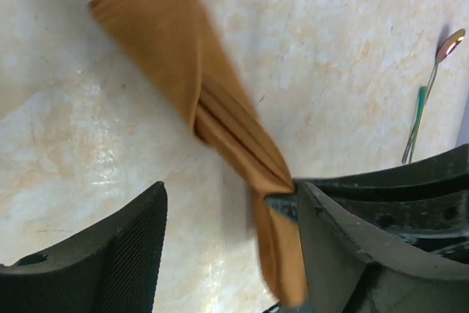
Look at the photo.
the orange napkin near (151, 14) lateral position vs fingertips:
43 mm left
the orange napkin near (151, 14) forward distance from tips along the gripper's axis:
93 mm
